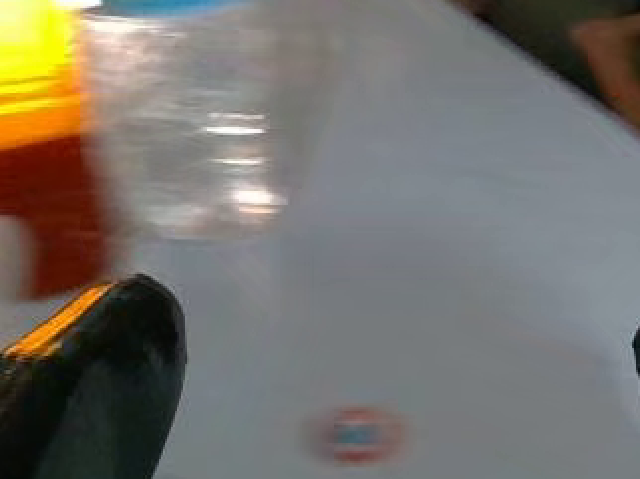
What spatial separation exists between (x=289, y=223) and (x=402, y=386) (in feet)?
0.41

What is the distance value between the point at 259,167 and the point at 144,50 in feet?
0.22

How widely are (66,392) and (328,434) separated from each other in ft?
0.57

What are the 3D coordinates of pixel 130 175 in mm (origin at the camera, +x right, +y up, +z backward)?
(-73, 24, -314)

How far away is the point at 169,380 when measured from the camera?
0.10 metres

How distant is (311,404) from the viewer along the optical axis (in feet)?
0.81

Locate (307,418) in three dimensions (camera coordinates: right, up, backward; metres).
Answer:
(-0.004, -0.055, -0.243)

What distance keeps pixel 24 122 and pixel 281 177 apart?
0.14 metres

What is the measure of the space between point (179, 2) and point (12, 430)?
0.25 m

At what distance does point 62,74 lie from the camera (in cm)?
28.0

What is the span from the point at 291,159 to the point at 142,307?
12.84 inches

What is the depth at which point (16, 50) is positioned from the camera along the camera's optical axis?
27.1 cm

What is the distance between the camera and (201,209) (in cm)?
34.1

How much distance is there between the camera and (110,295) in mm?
93

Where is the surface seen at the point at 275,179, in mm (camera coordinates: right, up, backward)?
(-22, 29, -399)

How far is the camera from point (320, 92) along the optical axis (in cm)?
50.0

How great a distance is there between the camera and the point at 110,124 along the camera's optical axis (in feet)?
0.98

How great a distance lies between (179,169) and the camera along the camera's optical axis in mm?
331
